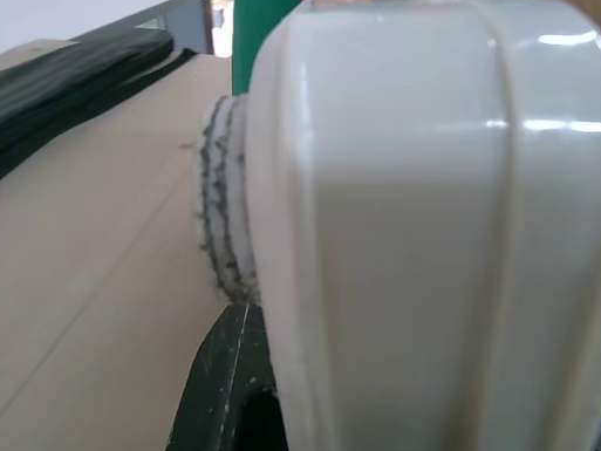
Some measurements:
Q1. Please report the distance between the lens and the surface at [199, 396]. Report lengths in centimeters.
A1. 6 centimeters or so.

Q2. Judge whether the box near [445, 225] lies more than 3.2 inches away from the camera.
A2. nope

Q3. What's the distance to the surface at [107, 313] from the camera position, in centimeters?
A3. I'd estimate 30 centimeters.

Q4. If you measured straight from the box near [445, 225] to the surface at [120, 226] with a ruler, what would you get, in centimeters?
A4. The distance is about 36 centimeters.

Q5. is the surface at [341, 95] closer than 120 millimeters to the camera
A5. yep

